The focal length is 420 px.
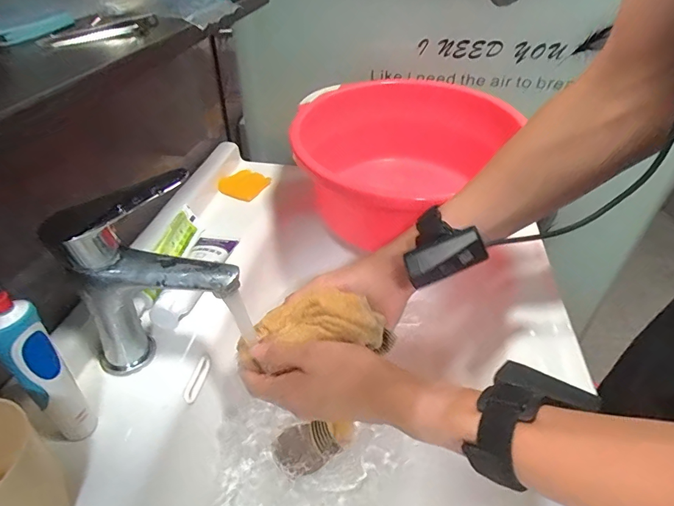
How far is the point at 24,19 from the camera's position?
29.1 centimetres

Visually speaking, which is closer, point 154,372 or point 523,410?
point 523,410

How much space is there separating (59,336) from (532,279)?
499 mm

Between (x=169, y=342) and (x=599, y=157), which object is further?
(x=169, y=342)

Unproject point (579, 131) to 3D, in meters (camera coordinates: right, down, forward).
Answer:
(0.193, -0.096, 0.331)

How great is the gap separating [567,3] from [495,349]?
18.51 inches

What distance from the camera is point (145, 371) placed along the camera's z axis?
0.41 metres

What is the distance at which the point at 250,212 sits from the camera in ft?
2.33

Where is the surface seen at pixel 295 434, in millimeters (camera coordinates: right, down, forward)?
(-48, 208, 478)

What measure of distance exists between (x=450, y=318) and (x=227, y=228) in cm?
37.2

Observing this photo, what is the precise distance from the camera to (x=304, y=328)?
405 millimetres

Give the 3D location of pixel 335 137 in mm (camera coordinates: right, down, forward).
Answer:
(-2, -172, 620)

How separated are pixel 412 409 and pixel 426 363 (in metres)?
0.26

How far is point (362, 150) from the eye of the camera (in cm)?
65.3

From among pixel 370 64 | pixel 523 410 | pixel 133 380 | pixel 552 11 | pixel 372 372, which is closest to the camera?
pixel 523 410

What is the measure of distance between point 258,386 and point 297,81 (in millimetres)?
685

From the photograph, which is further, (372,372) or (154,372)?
(154,372)

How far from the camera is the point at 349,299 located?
0.41 metres

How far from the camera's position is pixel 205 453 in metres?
0.44

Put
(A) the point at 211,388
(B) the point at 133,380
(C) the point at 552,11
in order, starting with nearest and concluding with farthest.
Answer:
(B) the point at 133,380 < (A) the point at 211,388 < (C) the point at 552,11

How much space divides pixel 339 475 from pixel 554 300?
0.987 feet

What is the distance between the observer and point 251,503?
43.2 centimetres

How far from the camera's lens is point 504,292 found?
502 mm
